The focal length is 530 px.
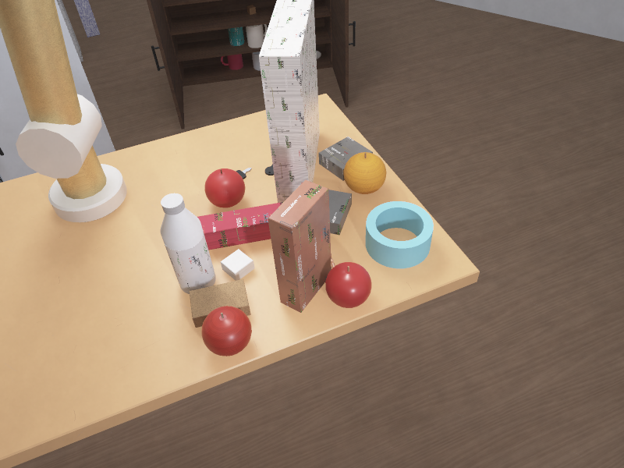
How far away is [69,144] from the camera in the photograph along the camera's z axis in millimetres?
835

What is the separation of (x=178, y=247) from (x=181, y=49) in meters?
2.230

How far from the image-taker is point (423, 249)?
0.824 metres

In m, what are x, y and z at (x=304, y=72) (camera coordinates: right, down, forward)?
(-0.011, -0.246, 0.808)

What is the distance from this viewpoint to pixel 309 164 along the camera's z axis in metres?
0.916

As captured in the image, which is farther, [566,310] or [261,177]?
[566,310]

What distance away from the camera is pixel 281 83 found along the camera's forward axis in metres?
0.780

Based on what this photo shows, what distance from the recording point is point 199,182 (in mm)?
1011

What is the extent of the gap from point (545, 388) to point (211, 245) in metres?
1.107

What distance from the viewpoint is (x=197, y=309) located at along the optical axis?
773 millimetres

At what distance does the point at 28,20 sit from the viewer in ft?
2.336

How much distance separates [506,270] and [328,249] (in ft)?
3.899

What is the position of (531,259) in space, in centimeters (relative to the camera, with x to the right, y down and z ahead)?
(75.6, 8.7, 181.8)

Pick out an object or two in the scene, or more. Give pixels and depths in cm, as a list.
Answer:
- box [340, 155]: 100.2 cm
- bottle [186, 245]: 74.5 cm

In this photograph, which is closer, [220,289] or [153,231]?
[220,289]

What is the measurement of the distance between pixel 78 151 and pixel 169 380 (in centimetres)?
39.6

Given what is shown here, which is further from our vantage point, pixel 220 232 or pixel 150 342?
pixel 220 232

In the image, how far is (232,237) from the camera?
877 millimetres
